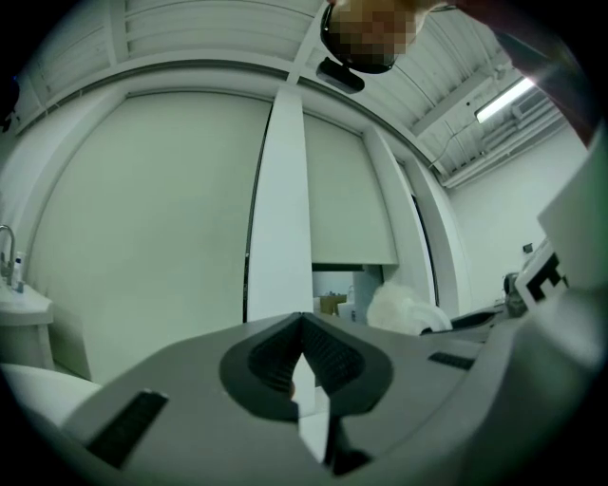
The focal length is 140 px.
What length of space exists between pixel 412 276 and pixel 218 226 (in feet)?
4.07

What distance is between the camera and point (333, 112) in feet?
3.82

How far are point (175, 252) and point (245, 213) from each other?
12.57 inches

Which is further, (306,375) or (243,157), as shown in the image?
(243,157)

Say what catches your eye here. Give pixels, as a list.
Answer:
- duster (402, 309)

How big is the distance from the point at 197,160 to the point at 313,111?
4.032ft

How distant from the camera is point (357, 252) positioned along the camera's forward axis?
0.81 metres

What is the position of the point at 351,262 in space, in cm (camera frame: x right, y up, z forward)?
(25.7, -9.7, 77.0)

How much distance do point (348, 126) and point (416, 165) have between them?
1.24 meters

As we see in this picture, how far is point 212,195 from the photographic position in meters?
0.54

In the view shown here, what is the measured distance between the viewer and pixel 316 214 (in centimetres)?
76.0

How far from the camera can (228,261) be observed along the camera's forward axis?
0.50 metres

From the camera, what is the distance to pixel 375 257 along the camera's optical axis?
2.849 feet

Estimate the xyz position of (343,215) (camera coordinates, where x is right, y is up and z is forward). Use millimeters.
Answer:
(234, 176, 840)

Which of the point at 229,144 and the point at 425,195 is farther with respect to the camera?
the point at 425,195

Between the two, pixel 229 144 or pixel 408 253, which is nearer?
pixel 229 144

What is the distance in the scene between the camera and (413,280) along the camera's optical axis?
89.0 centimetres

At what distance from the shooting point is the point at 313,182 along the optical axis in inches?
32.34
